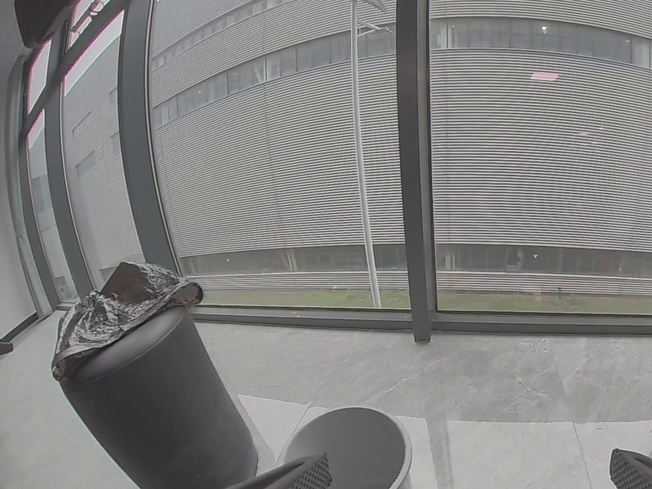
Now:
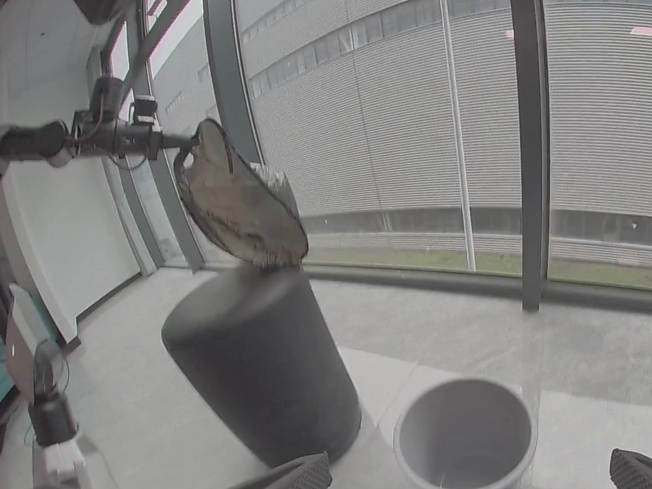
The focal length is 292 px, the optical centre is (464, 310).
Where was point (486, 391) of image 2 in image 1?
[366, 419]
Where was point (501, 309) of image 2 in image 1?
[393, 342]
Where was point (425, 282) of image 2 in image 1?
[320, 319]
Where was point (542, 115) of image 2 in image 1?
[422, 157]
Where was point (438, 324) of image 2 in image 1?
[332, 360]
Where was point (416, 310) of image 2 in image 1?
[310, 348]
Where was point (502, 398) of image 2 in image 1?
[380, 423]
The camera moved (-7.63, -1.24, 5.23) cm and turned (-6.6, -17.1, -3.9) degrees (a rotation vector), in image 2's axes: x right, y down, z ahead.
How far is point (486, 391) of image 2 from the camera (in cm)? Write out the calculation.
Match in image 1: (366, 419)
Lens distortion: too large to triangulate
Depth by eye ~ 53.6 cm
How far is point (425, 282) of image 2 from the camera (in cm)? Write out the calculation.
Match in image 1: (320, 319)
Lens distortion: too large to triangulate
Depth by eye ~ 128.1 cm
